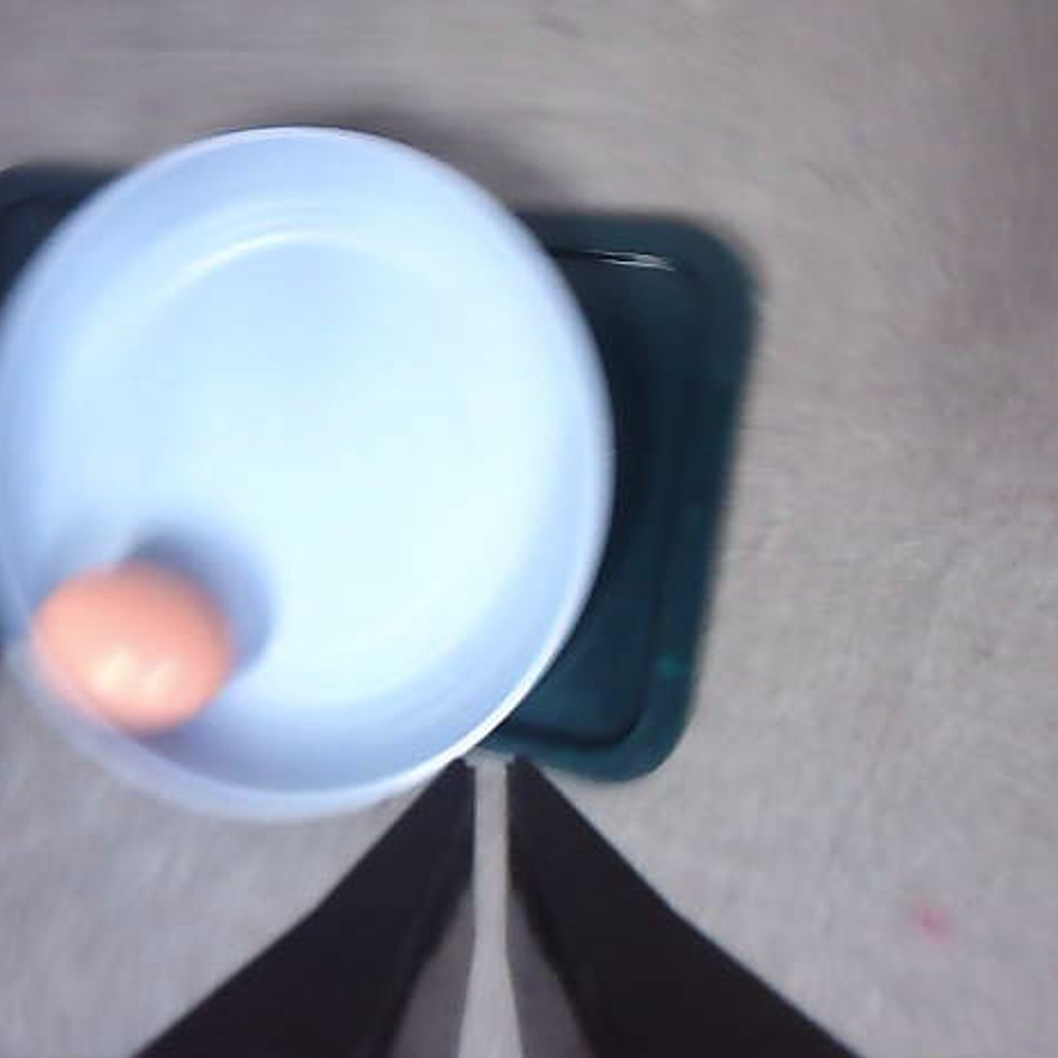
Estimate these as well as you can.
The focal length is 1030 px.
Can you tell whether the egg seen at (130, 640) is broader than 1 in?
Answer:
Yes
What's the camera's distance to the egg seen at (130, 640), in inches?
Answer:
11.6 in
